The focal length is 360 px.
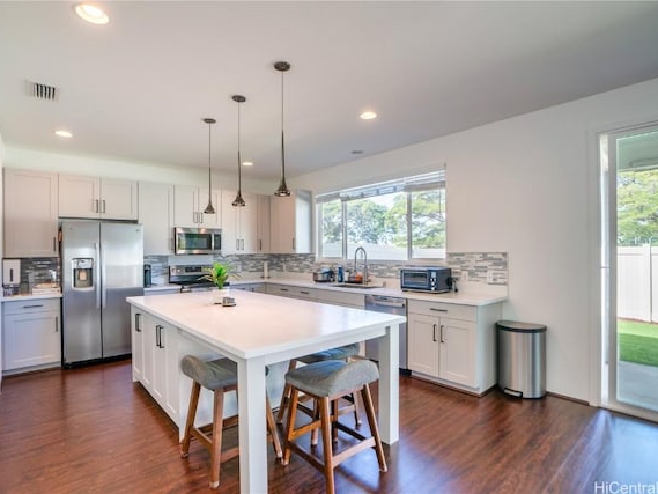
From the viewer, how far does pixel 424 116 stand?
11.2 feet

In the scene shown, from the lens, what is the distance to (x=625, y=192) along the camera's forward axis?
3.01m

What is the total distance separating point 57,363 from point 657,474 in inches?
210

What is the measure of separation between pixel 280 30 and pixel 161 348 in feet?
7.86

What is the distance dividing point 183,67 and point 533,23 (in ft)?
7.06

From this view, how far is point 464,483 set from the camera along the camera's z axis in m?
2.06

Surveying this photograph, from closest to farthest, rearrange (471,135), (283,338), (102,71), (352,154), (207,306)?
(283,338) → (102,71) → (207,306) → (471,135) → (352,154)

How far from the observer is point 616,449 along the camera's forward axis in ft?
7.89

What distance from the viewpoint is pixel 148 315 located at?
10.1ft

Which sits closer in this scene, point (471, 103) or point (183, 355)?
point (183, 355)

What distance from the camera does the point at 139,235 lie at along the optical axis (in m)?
4.49

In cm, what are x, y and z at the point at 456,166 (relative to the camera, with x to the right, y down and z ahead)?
(138, -88, 398)

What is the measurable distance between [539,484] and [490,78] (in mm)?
2630

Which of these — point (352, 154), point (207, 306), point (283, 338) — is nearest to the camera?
point (283, 338)

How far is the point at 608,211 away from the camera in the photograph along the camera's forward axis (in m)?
3.05

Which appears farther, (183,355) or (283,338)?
(183,355)

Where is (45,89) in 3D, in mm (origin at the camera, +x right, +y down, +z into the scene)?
(-2145, -1189, 2679)

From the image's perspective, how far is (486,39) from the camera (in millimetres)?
2180

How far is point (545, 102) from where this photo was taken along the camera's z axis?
10.4 ft

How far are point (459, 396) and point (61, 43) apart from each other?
394 centimetres

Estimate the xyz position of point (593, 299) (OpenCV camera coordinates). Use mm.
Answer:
(2199, 434, 3075)

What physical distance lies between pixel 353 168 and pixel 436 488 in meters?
4.01
